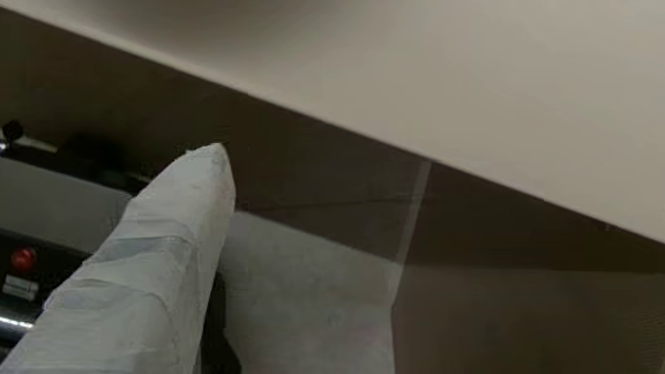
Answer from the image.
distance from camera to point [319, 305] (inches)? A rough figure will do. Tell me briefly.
Point [319, 305] has a depth from the camera of 49in.
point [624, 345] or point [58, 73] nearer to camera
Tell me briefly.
Between point [624, 345] and point [58, 73], the one more in the foreground is point [624, 345].
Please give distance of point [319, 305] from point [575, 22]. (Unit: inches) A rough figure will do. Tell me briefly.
The straight-line distance between point [319, 305] and point [575, 22] is 42in.
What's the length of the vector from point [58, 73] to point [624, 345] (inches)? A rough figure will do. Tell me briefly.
Between point [58, 73] and point [624, 345], the distance is 42in.
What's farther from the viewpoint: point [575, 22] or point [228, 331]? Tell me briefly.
Depth comparison of point [575, 22] and point [228, 331]: the farther is point [228, 331].
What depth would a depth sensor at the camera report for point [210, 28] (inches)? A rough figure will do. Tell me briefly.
From where the picture was taken, point [210, 28] is about 9in away.
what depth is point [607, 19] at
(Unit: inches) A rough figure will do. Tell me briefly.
The z-distance from the camera to point [607, 19] is 9in.
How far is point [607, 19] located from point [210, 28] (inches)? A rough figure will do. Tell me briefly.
The distance from point [607, 19] to point [210, 28] is 5in.
